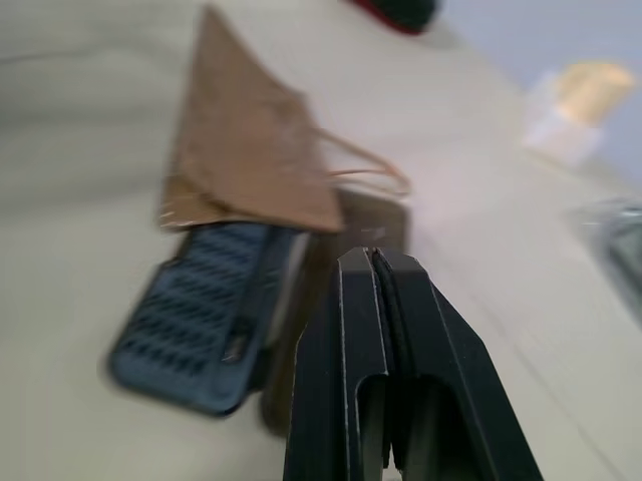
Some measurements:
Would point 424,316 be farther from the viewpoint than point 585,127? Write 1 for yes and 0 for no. 0
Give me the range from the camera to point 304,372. Roughly 60 mm.
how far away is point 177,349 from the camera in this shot That's 231 mm.
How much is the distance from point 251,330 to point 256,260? I'd say 54 mm.
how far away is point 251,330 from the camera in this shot About 255 mm from the camera.
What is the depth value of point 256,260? That's 287 mm.
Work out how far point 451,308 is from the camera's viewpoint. Depth: 69 mm.
